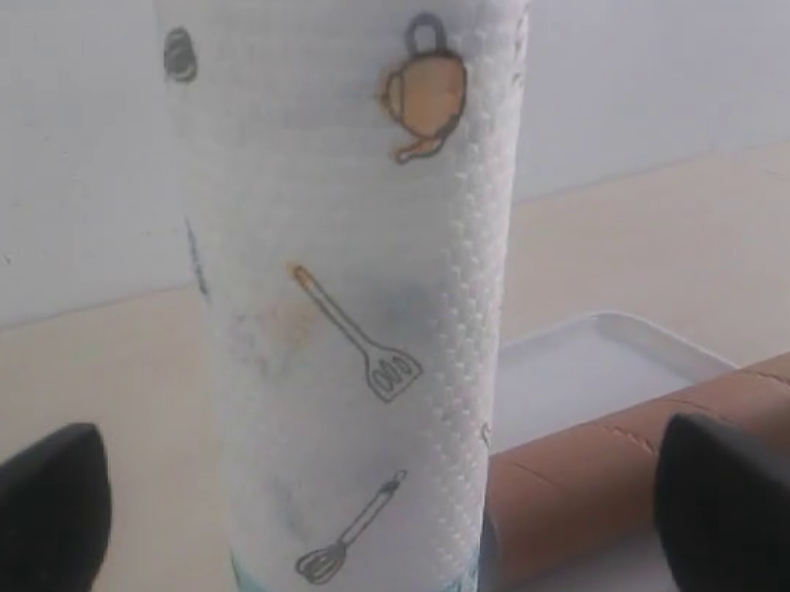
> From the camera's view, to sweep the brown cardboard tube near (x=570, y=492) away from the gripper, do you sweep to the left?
no
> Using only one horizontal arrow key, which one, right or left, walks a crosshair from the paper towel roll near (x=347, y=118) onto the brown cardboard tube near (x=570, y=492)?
right
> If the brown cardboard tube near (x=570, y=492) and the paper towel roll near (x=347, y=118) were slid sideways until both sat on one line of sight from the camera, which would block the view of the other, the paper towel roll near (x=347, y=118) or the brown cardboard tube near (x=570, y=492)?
the paper towel roll
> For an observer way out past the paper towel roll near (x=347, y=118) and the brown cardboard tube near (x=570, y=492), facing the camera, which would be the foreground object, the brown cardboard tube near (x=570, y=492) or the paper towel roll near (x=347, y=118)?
the brown cardboard tube
